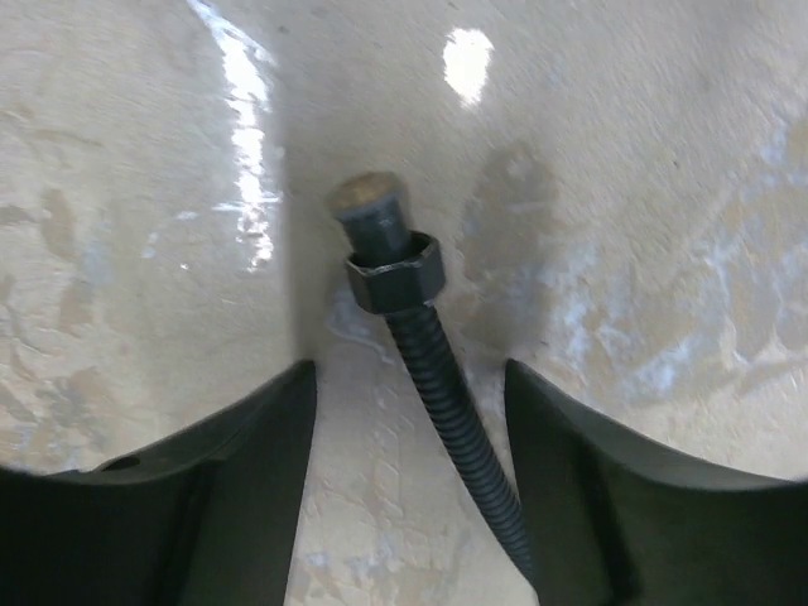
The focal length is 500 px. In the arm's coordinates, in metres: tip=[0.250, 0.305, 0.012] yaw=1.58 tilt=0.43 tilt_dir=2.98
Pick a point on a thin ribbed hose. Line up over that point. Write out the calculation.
Thin ribbed hose: pixel (417, 328)
Spot straight below the gripper: (409, 370)
Error right in the image ≈ 0.001 m
Error up in the image ≈ 0.023 m
Image right, in the arm's axes = (cos(yaw), sin(yaw)) = (cos(1.58), sin(1.58)) = (-0.009, 1.000)
Image up, in the arm's axes = (-sin(yaw), cos(yaw)) = (-1.000, -0.009)
Move = error right × image right + error up × image up = 0.001 × (-0.009, 1.000) + 0.023 × (-1.000, -0.009) = (-0.023, 0.001) m
Target = tip + move = (0.250, 0.305) + (-0.023, 0.001) = (0.227, 0.306) m
Length of the move = √((-0.023)² + 0.001²) = 0.023 m
Already lined up (within 0.02 m)? 0.023 ≥ 0.02, so no
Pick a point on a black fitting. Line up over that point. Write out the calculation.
Black fitting: pixel (397, 277)
Spot straight below the gripper: (409, 370)
Error right in the image ≈ -0.004 m
Error up in the image ≈ 0.038 m
Image right, in the arm's axes = (cos(yaw), sin(yaw)) = (cos(1.58), sin(1.58)) = (-0.009, 1.000)
Image up, in the arm's axes = (-sin(yaw), cos(yaw)) = (-1.000, -0.009)
Move = error right × image right + error up × image up = -0.004 × (-0.009, 1.000) + 0.038 × (-1.000, -0.009) = (-0.038, -0.004) m
Target = tip + move = (0.250, 0.305) + (-0.038, -0.004) = (0.212, 0.301) m
Length of the move = √((-0.038)² + (-0.004)²) = 0.038 m
Already lined up (within 0.02 m)? 0.038 ≥ 0.02, so no
